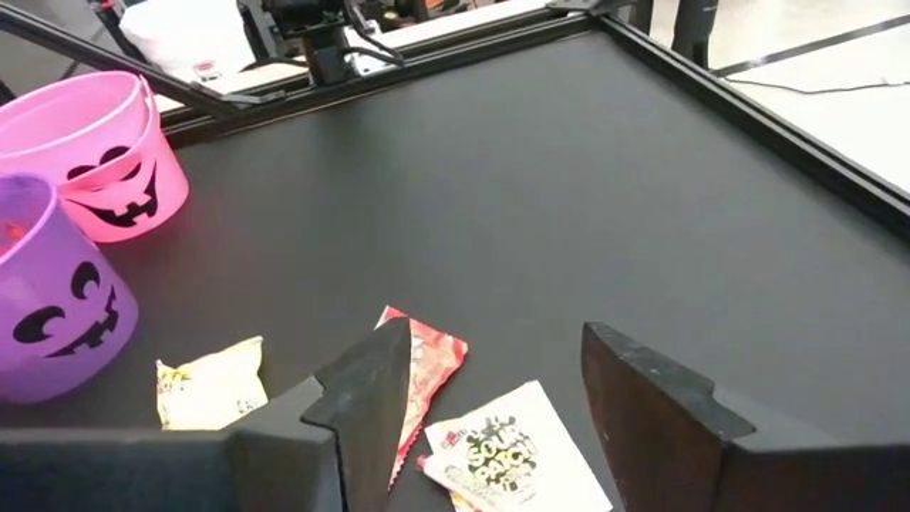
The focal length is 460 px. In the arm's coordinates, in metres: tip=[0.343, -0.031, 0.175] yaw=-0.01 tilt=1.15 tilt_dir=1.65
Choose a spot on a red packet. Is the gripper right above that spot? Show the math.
Red packet: at (437, 349)
Spot straight below the gripper: below the image
Error right in the image ≈ -0.060 m
Error up in the image ≈ 0.112 m
Image right, in the arm's axes = (cos(yaw), sin(yaw)) = (cos(-0.01), sin(-0.01)) = (1.000, -0.010)
Image up, in the arm's axes = (-sin(yaw), cos(yaw)) = (0.010, 1.000)
Move = error right × image right + error up × image up = -0.060 × (1.000, -0.010) + 0.112 × (0.010, 1.000) = (-0.059, 0.113) m
New position = tip + move = (0.343, -0.031) + (-0.059, 0.113) = (0.284, 0.082) m
Length of the move = √((-0.059)² + 0.113²) = 0.127 m
Lined up (within 0.02 m)? 0.127 ≥ 0.02, so no
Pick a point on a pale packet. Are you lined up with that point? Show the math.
Pale packet: at (209, 390)
Spot straight below the gripper: below the image
Error right in the image ≈ -0.211 m
Error up in the image ≈ 0.089 m
Image right, in the arm's axes = (cos(yaw), sin(yaw)) = (cos(-0.01), sin(-0.01)) = (1.000, -0.010)
Image up, in the arm's axes = (-sin(yaw), cos(yaw)) = (0.010, 1.000)
Move = error right × image right + error up × image up = -0.211 × (1.000, -0.010) + 0.089 × (0.010, 1.000) = (-0.210, 0.091) m
New position = tip + move = (0.343, -0.031) + (-0.210, 0.091) = (0.133, 0.060) m
Length of the move = √((-0.210)² + 0.091²) = 0.229 m
Lined up (within 0.02 m)? 0.229 ≥ 0.02, so no
